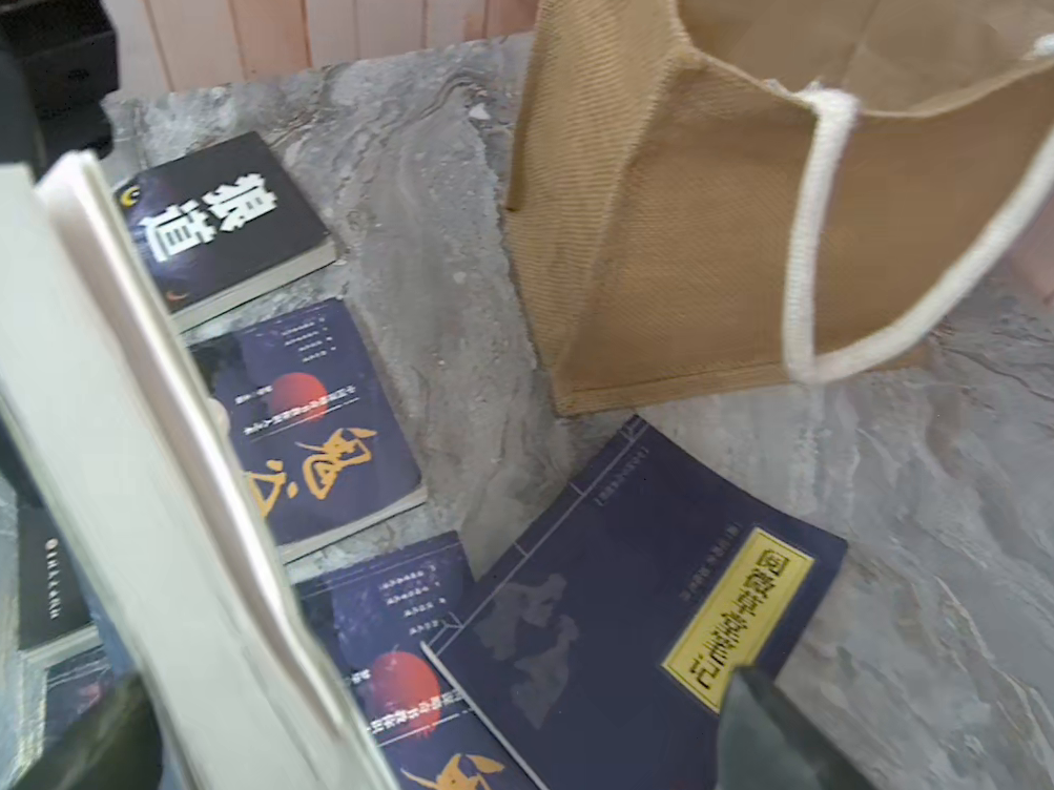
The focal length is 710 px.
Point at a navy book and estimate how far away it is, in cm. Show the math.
Position in the image: (663, 583)
Edge pixels: (534, 779), (717, 474)
Apparent size = √((717 - 534)² + (779 - 474)²) = 356 px
True size ≈ 18.1 cm
Depth = focal length · true size / apparent size = 710 · 18.1 / 356 = 36.1 cm
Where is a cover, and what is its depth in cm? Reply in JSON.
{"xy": [291, 377], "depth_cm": 43.9}
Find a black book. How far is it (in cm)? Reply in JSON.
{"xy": [228, 232], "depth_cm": 50.8}
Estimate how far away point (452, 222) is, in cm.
54.2
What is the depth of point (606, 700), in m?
0.325
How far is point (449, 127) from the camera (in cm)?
60.9
